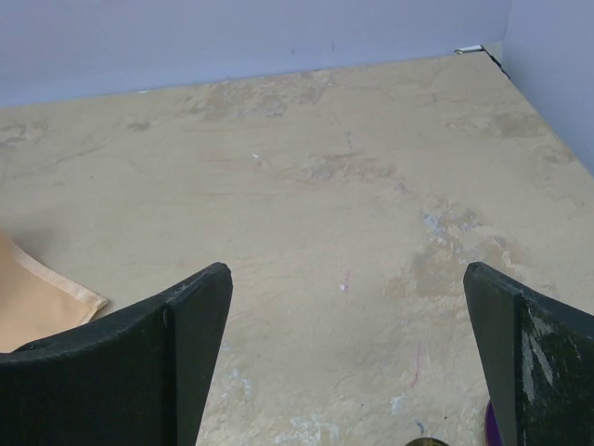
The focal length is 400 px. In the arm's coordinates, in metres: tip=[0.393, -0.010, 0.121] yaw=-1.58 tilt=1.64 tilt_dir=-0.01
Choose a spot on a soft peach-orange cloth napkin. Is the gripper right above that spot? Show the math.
Soft peach-orange cloth napkin: pixel (18, 304)
Going straight down, the gripper lands at: (357, 390)
Gap right in the picture ~ -0.232 m
Gap up in the picture ~ 0.056 m
Picture right, in the arm's axes = (cos(yaw), sin(yaw)) = (cos(-1.58), sin(-1.58)) = (-0.009, -1.000)
Picture up, in the arm's axes = (-sin(yaw), cos(yaw)) = (1.000, -0.009)
Move = gap right * picture right + gap up * picture up = -0.232 * (-0.009, -1.000) + 0.056 * (1.000, -0.009) = (0.058, 0.231) m
New position = tip + move = (0.393, -0.010) + (0.058, 0.231) = (0.451, 0.221) m
Length of the move = sqrt(0.058**2 + 0.231**2) = 0.238 m
Lined up (within 0.02 m)? 0.238 >= 0.02, so no
